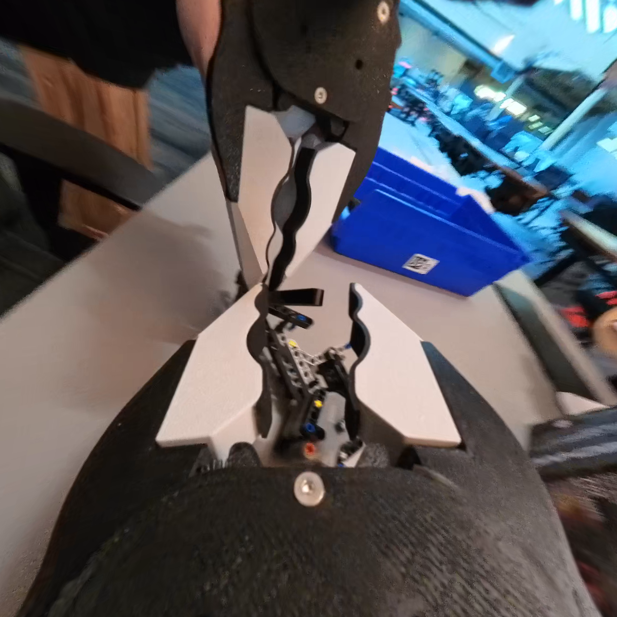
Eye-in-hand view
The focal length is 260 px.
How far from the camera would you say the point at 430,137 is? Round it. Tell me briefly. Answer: Approximately 434 centimeters.
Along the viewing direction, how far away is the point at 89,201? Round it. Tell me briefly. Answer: About 77 centimeters.
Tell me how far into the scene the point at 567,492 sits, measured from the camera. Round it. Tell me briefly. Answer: Close to 21 centimeters.
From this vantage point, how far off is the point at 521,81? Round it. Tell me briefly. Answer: Roughly 457 centimeters.
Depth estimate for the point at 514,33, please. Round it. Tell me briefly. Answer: Depth: 427 centimeters.
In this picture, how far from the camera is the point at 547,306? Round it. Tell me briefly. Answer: Depth: 58 centimeters.
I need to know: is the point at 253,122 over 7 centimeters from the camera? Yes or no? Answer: yes
